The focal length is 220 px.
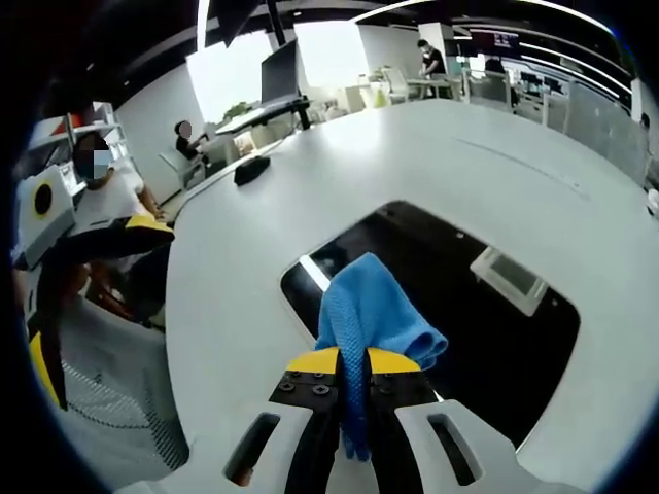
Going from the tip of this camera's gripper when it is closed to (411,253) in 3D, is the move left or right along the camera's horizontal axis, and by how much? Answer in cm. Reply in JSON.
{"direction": "right", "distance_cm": 4.5}

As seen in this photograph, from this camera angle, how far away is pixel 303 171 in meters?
0.356

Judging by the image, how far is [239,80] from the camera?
2.795m

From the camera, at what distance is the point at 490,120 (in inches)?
18.68

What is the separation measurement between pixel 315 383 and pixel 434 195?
0.232 m

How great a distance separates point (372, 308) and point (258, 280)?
122 millimetres

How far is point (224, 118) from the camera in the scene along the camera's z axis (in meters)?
2.024

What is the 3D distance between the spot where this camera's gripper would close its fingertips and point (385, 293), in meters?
0.033

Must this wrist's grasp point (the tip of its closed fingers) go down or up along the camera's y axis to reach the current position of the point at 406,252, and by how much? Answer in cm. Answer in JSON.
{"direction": "up", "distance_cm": 5.5}

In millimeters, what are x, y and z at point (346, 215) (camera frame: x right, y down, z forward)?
(2, -41, 238)

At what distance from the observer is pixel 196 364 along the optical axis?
5.49 inches

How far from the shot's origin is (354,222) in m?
0.222

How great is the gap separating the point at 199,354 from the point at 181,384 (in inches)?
1.46

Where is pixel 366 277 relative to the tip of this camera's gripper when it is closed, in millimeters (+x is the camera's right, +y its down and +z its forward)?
(2, -40, 7)

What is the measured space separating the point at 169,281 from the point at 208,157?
259.8 centimetres

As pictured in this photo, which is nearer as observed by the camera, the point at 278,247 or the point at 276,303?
the point at 276,303

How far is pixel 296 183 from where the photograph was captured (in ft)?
1.069

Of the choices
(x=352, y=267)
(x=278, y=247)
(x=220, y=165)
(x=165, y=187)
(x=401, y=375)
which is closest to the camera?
(x=401, y=375)

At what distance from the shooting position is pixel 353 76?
3.753 m

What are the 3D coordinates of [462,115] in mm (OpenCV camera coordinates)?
(377, -437, 518)

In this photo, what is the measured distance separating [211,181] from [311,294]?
499mm

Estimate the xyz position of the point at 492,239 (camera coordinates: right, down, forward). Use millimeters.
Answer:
(141, -13, 173)

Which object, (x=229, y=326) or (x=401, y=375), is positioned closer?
(x=401, y=375)

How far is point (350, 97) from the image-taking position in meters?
3.675

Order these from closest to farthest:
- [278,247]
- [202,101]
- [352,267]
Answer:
1. [352,267]
2. [278,247]
3. [202,101]

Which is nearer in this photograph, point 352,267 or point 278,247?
point 352,267

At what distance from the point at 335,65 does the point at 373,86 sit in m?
1.425
